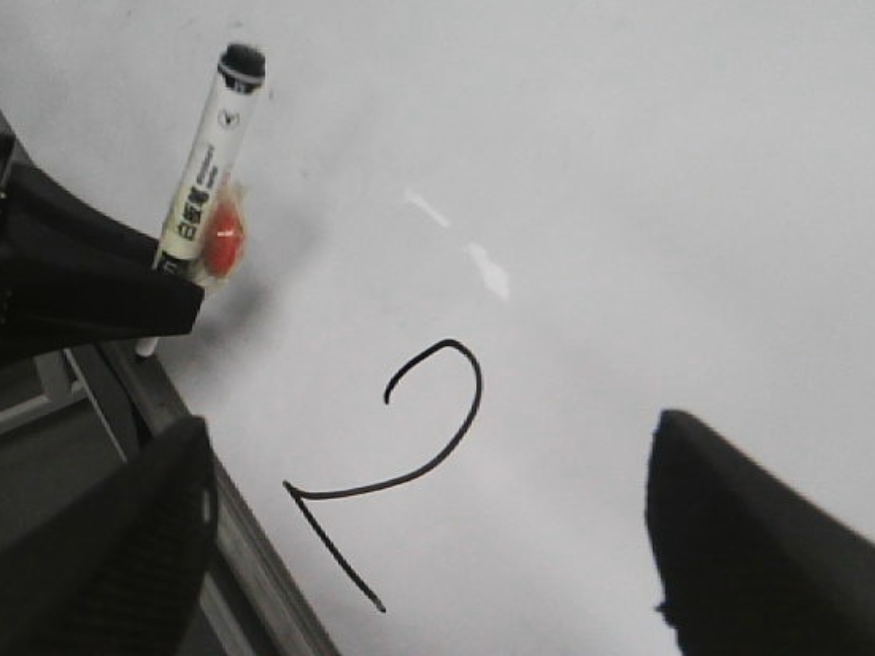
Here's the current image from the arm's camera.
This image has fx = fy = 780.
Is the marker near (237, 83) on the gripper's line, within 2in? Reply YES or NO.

NO

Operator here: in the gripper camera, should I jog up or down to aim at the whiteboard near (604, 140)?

up

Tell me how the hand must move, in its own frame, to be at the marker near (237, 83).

left by 2.4in; up by 1.4in; forward by 6.0in

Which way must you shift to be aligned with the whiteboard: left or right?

right

